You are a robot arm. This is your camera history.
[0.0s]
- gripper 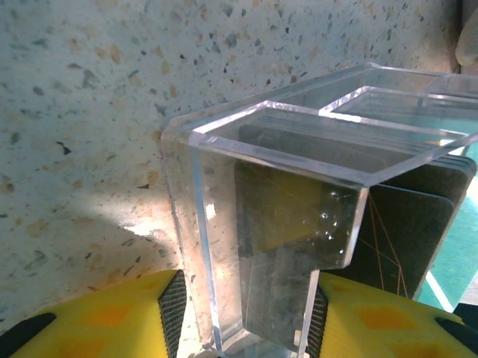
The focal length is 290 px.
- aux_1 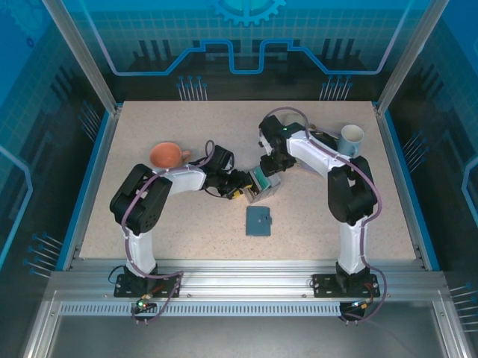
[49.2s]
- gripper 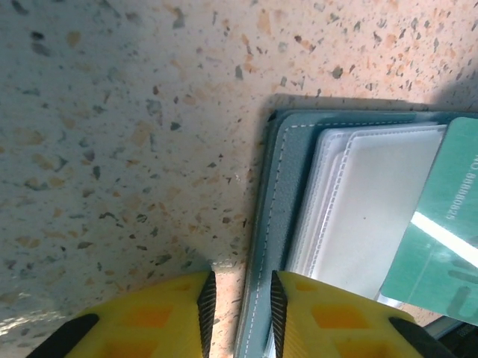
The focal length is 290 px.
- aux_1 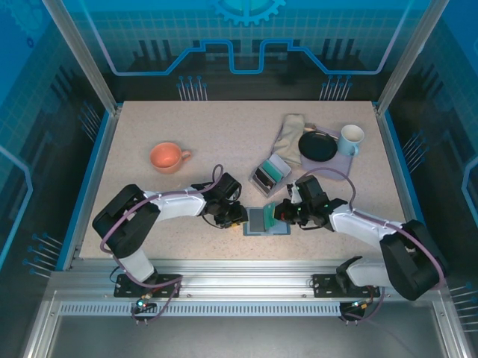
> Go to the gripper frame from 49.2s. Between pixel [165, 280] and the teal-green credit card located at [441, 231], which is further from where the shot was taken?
the teal-green credit card located at [441, 231]
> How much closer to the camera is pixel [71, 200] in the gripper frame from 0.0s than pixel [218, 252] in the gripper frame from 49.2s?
1 in
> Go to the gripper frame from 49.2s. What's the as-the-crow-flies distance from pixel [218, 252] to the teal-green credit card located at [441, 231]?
roughly 4 in
